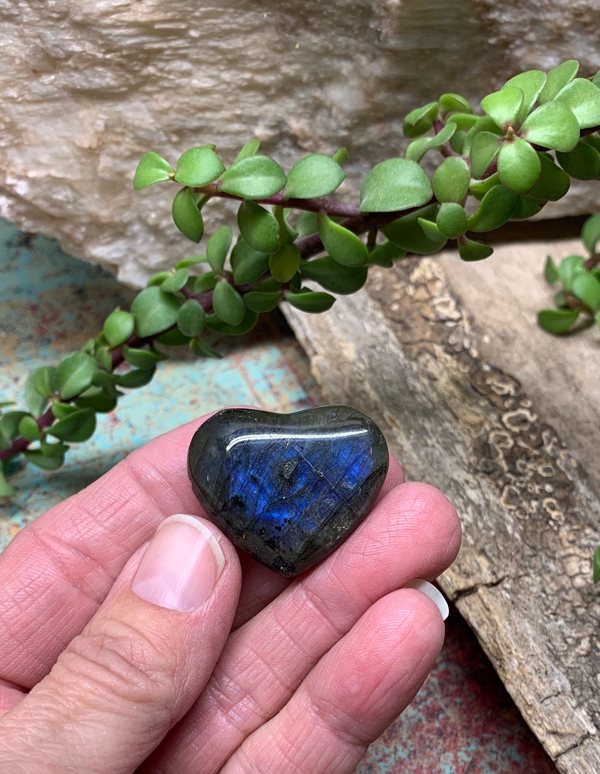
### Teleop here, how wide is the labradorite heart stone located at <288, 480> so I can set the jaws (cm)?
Roughly 3.2 cm.

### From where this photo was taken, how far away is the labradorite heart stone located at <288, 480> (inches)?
About 6.6 in.

